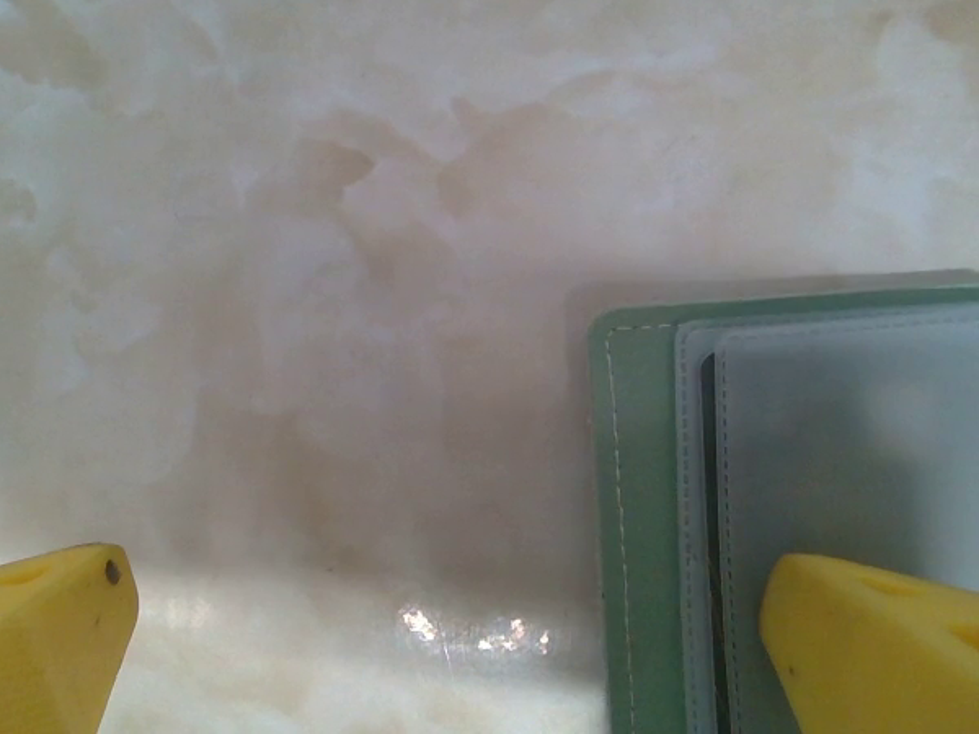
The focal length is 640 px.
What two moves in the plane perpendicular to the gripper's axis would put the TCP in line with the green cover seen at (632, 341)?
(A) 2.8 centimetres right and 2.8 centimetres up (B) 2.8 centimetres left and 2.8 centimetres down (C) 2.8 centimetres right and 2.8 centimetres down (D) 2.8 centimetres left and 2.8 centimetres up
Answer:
A
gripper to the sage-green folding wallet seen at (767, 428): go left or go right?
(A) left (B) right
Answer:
B
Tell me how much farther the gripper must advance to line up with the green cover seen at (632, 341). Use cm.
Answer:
2.3 centimetres
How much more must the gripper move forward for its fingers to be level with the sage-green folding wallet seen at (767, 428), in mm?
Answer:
12 millimetres
